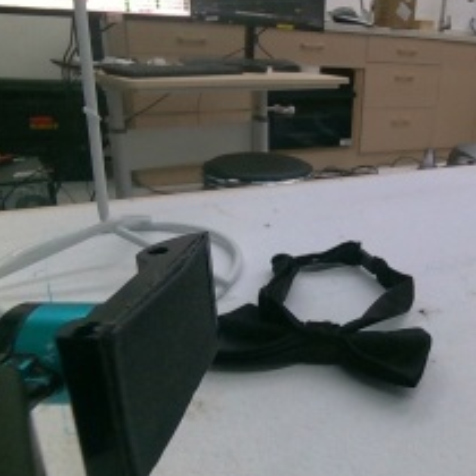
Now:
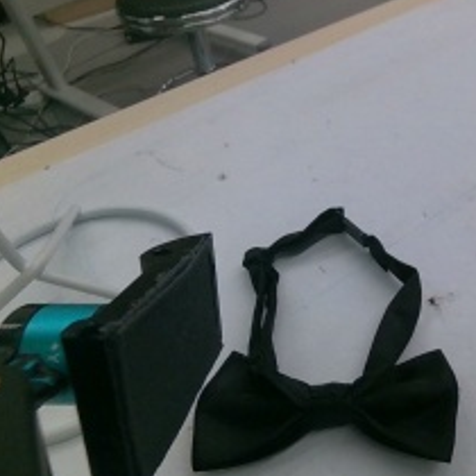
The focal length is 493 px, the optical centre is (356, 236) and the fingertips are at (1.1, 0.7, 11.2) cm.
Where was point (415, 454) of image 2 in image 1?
[387, 378]
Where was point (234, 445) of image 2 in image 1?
[237, 347]
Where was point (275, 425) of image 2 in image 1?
[273, 338]
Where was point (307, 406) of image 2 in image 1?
[303, 330]
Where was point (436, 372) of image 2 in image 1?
[415, 332]
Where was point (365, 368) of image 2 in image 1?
[356, 323]
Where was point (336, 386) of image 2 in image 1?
[330, 324]
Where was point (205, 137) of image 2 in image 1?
[260, 204]
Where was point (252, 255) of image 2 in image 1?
[279, 256]
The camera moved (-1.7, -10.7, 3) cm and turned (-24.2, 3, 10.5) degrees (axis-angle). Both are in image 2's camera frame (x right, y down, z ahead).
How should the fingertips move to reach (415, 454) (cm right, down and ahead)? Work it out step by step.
Match in image 1: (387, 378)
Lens distortion: small
Without the rotation = (387, 378) rotated by (24.2, -3, -10.5) degrees = (366, 161)
Disparity in y = 161 − 454 = -293 px
Pixels from centre = 161 − 236 = -75 px
Depth = (focal length × move down − pixels from centre × move ahead) / disparity = (493 × (-10.7) − (-75) × 3) / (-293) = (-5275.1 − (-225)) / (-293) = -5050.1 / (-293) = 17.2 cm
Right of the camera = (x − centre x) × depth / focal length = (415 − 356) × 17.2 / 493 = 2.1 cm
Down from the camera = (y − centre y) × depth / focal length = (454 − 236) × 17.2 / 493 = 7.6 cm
From the fingertips = (right, down, depth) − fingertips = (2.1, 7.6, 17.2) − (1.1, 0.7, 11.2) = (1.0, 6.9, 6.0) cm
If I closed now, would that point be between the fingertips? no
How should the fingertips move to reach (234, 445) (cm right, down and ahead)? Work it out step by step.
Match in image 1: (237, 347)
Lens distortion: small
Without the rotation = (237, 347) rotated by (24.2, -3, -10.5) degrees = (214, 159)
Disparity in y = 159 − 445 = -286 px
Pixels from centre = 159 − 236 = -77 px
Depth = (focal length × move down − pixels from centre × move ahead) / disparity = (493 × (-10.7) − (-77) × 3) / (-286) = (-5275.1 − (-231)) / (-286) = -5044.1 / (-286) = 17.6 cm
Right of the camera = (x − centre x) × depth / focal length = (234 − 356) × 17.6 / 493 = -4.4 cm
Down from the camera = (y − centre y) × depth / focal length = (445 − 236) × 17.6 / 493 = 7.5 cm
From the fingertips = (right, down, depth) − fingertips = (-4.4, 7.5, 17.6) − (1.1, 0.7, 11.2) = (-5.5, 6.8, 6.4) cm
If I closed now, would that point be between the fingertips? no
